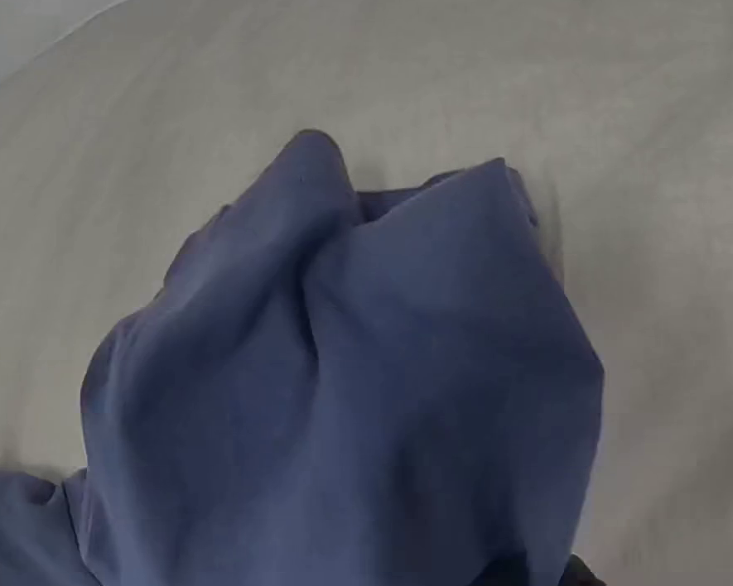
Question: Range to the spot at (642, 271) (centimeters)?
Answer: 12.9

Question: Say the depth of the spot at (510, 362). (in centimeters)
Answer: 12.5

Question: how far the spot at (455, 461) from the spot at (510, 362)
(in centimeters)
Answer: 3.2

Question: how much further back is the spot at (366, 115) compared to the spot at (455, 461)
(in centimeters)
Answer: 9.3

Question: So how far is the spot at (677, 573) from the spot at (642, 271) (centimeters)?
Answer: 9.2

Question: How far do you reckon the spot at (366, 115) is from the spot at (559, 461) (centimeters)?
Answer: 17.0

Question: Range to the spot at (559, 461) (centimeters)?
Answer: 10.9

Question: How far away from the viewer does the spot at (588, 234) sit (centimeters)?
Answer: 14.2

